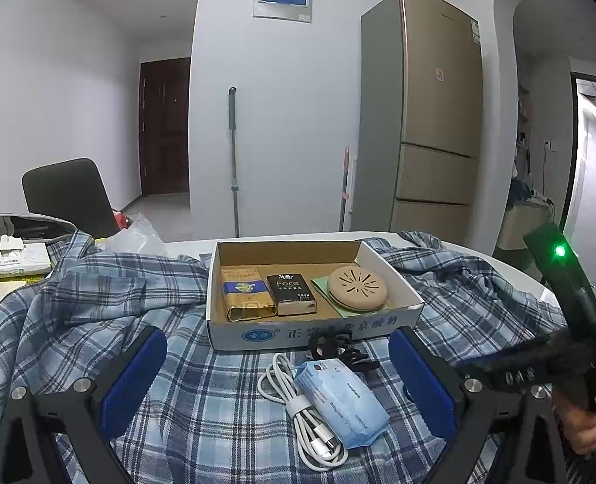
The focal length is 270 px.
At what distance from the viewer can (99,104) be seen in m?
2.03

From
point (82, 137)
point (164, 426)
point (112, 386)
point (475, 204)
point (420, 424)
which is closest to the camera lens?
point (112, 386)

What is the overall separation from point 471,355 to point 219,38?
1608 millimetres

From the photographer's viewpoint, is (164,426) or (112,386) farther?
(164,426)

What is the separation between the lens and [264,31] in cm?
111.9

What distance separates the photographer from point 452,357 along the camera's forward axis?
0.823 ft

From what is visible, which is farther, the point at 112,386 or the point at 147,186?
the point at 147,186

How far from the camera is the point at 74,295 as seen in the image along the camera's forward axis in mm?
216

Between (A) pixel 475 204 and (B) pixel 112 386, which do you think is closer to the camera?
(B) pixel 112 386

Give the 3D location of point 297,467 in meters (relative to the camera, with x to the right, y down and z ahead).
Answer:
(0.003, 0.161, 0.142)

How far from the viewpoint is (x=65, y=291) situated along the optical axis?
0.21 meters

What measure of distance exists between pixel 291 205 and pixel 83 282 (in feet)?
4.40

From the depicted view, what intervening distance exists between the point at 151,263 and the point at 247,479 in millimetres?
289

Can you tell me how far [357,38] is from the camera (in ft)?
4.01

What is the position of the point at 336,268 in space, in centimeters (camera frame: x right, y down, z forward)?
(6.4, 4.2, 43.3)

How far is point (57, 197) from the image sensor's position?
0.63 metres

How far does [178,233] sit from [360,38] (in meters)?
2.31

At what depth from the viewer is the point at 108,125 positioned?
2.33 meters

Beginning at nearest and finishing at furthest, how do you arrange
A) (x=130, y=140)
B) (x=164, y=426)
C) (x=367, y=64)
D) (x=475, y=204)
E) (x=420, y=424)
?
(x=164, y=426) < (x=420, y=424) < (x=367, y=64) < (x=475, y=204) < (x=130, y=140)

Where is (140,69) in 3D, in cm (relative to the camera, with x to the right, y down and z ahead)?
(-231.2, -266.5, 291.6)

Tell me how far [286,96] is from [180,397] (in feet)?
4.75

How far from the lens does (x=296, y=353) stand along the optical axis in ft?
0.85

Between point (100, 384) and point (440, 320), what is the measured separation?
372 mm
